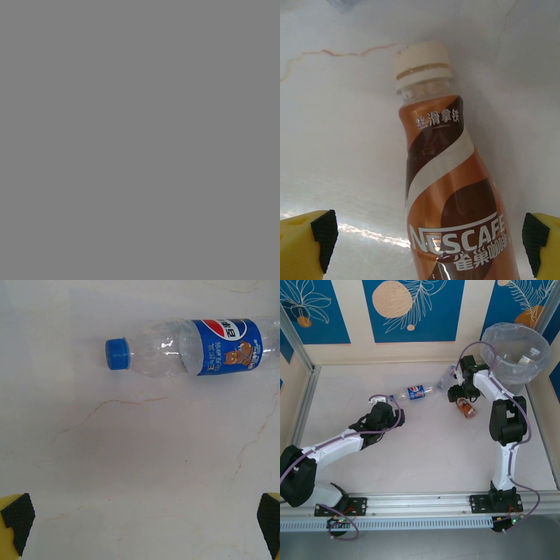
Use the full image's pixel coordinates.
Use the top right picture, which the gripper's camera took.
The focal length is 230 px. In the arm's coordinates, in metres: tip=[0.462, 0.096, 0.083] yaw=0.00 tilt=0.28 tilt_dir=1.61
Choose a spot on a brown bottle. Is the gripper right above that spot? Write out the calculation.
Brown bottle: at (451, 192)
Spot straight below the gripper: (430, 205)
Offset right in the image ≈ 0.010 m
Offset up in the image ≈ 0.006 m
Image right, in the arm's axes = (cos(yaw), sin(yaw)) = (cos(0.00), sin(0.00)) = (1.000, 0.000)
Image up, in the arm's axes = (-sin(yaw), cos(yaw)) = (0.000, 1.000)
Move = offset right × image right + offset up × image up = 0.010 × (1.000, 0.000) + 0.006 × (0.000, 1.000) = (0.010, 0.006) m
New position = tip + move = (0.462, 0.096) + (0.010, 0.006) = (0.472, 0.102) m
Length of the move = √(0.010² + 0.006²) = 0.012 m
Lined up (within 0.02 m)? 0.012 < 0.02, so yes
